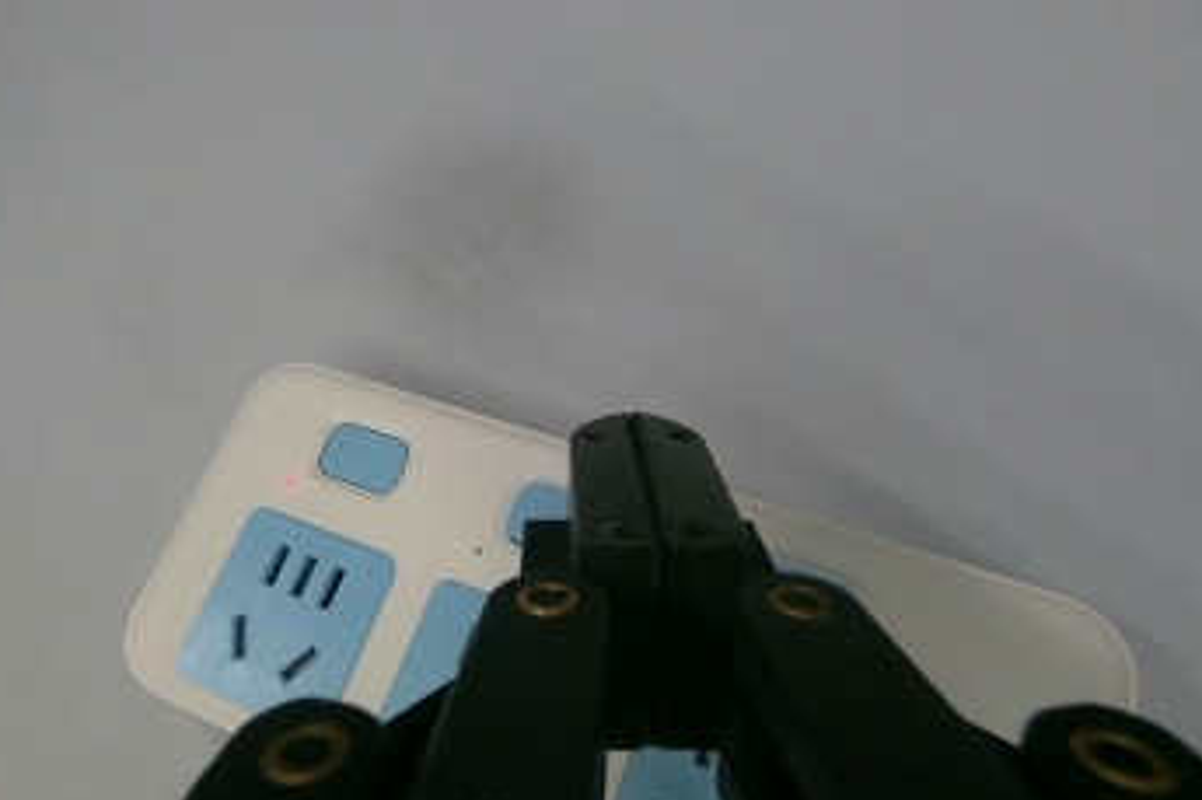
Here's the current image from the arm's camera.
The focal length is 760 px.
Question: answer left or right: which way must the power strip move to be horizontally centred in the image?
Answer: right

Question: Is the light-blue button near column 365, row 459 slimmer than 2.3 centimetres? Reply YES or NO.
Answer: YES

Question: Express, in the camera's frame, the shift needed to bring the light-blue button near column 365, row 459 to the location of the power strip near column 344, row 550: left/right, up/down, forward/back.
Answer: left 0.2 centimetres, down 1.7 centimetres and back 0.6 centimetres

